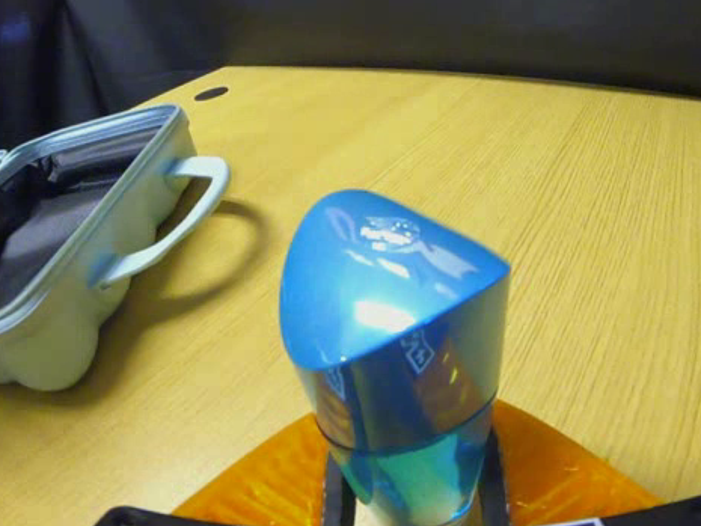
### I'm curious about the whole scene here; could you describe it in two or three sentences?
A light wooden tabletop fills most of the view, with dark material behind it. An open, pale case with a dark lining and a handle sits on the left. In front, a glossy blue-topped container is close to the camera, with orange gripper parts on either side of it.

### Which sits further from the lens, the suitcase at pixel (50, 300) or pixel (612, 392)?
the suitcase at pixel (50, 300)

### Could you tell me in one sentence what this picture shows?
A shiny blue-topped container is held up close to the camera above a wooden surface, with an open pale case off to the left.

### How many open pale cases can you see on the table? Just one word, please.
One

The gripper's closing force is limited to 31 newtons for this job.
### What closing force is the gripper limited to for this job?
The gripper's closing force is limited to 31 newtons.

